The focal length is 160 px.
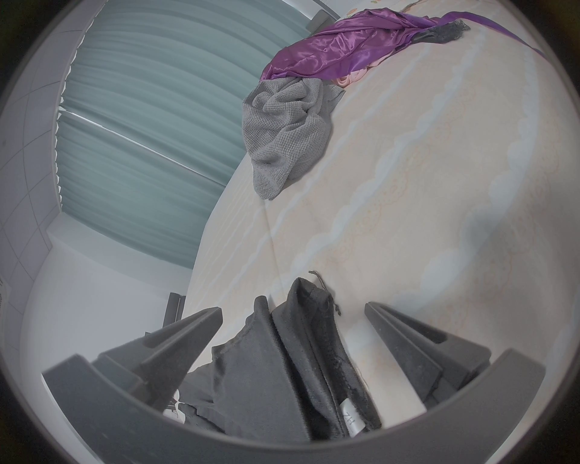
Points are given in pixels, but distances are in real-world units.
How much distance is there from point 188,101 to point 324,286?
5.472ft

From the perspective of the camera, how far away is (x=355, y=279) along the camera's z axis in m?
0.094

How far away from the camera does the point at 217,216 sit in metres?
0.814

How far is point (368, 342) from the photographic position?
0.070m

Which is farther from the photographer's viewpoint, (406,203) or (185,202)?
(185,202)

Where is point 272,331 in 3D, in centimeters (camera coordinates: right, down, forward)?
(-1.5, 8.7, 12.2)

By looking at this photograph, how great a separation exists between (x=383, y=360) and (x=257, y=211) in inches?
10.62

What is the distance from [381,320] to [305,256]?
3.30 inches

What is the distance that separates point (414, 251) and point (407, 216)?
0.074 ft

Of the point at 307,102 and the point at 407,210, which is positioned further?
the point at 307,102

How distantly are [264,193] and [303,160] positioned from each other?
92mm

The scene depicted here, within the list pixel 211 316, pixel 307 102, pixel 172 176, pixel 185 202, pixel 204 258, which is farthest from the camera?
pixel 185 202

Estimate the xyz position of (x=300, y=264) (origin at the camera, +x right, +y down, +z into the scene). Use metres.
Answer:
(0.010, 0.030, 0.139)

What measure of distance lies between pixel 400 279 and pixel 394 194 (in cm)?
5.6

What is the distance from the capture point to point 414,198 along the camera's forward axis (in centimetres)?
7.9

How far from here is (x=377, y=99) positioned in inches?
5.32

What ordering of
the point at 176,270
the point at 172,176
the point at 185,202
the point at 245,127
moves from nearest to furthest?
the point at 245,127 < the point at 172,176 < the point at 185,202 < the point at 176,270

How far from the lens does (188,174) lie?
1.387 meters

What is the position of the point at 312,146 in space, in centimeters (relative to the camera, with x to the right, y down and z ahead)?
(2.7, -10.1, 17.1)

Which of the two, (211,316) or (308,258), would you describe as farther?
(308,258)

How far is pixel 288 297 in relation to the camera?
11.3 cm

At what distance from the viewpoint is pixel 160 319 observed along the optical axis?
1564 millimetres

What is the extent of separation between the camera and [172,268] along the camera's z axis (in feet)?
6.816
